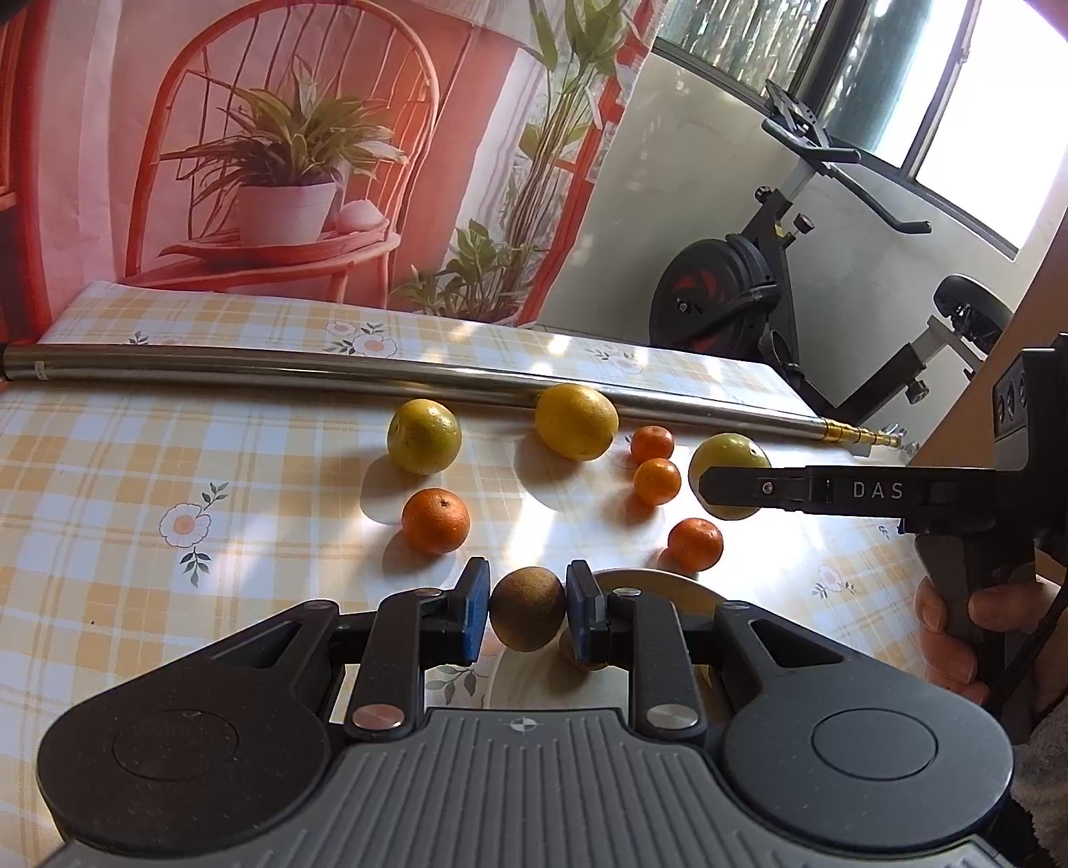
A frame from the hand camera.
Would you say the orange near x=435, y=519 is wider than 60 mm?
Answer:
No
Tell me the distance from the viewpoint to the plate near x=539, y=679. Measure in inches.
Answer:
9.0 in
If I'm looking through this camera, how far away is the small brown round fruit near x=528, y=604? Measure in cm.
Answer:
13.3 cm
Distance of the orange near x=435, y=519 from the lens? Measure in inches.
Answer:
10.3 in
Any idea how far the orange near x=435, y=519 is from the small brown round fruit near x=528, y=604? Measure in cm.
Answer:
13.6 cm
